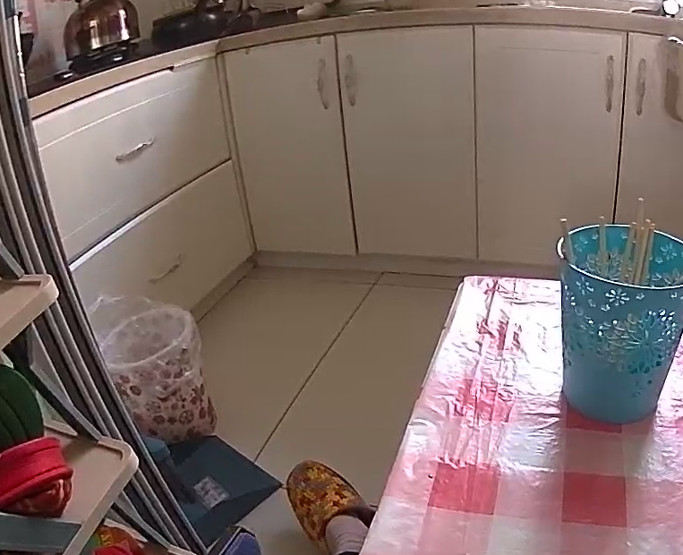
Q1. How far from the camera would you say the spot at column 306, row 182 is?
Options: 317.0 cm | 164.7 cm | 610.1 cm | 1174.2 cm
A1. 164.7 cm

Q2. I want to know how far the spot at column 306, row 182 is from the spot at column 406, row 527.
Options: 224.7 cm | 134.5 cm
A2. 134.5 cm

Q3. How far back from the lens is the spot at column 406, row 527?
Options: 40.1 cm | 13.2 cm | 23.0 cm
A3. 40.1 cm

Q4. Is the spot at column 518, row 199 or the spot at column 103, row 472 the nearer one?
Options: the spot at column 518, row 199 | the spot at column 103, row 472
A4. the spot at column 103, row 472

